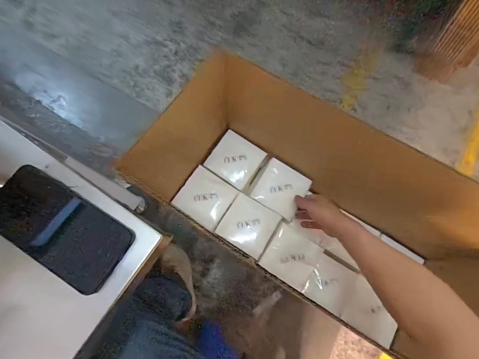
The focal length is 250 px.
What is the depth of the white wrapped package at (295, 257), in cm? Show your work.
Edge pixels: (270, 242), (314, 269)
Actual size ≈ 11.9 cm
Apparent size = √((314 − 270)² + (269 − 242)²) = 52 px
Depth = focal length × actual size / apparent size = 250 × 11.9 / 52 = 57.2 cm
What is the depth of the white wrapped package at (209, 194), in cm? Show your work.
Edge pixels: (184, 183), (226, 211)
Actual size ≈ 11.9 cm
Apparent size = √((226 − 184)² + (211 − 183)²) = 50 px
Depth = focal length × actual size / apparent size = 250 × 11.9 / 50 = 59.5 cm
